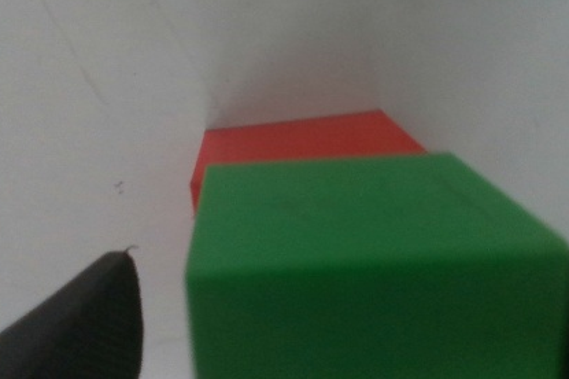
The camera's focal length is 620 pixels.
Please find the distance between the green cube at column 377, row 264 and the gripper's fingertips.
1.5 inches
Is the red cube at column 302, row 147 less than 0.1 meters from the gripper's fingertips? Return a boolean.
true
